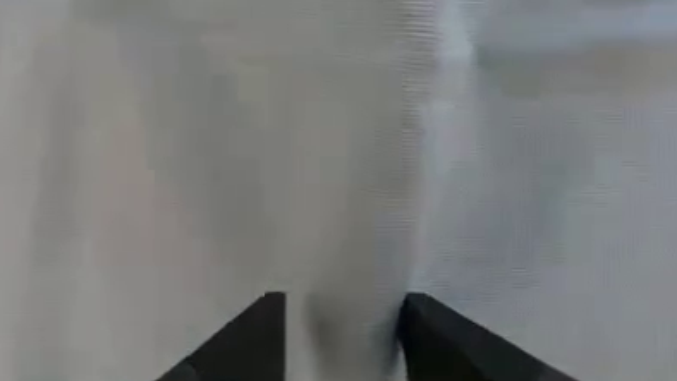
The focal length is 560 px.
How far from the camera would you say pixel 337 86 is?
0.372ft

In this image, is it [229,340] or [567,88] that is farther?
[567,88]

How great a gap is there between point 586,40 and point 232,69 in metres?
0.071

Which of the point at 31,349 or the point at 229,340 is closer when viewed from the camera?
the point at 229,340

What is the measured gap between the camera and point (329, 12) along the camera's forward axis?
0.367 ft

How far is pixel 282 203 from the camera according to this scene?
4.55 inches

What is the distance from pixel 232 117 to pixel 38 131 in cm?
4.4

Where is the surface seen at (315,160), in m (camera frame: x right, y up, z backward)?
(-0.005, 0.006, -0.115)

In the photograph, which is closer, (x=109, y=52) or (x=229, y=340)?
(x=229, y=340)

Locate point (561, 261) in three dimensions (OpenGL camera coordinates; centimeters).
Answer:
(4.7, -1.5, -12.1)

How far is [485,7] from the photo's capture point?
0.367 feet

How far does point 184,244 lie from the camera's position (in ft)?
0.390

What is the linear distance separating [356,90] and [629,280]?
0.232 feet

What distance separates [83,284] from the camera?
12.1 cm

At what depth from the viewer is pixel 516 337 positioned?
0.399 ft

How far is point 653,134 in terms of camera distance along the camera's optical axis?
0.117 meters
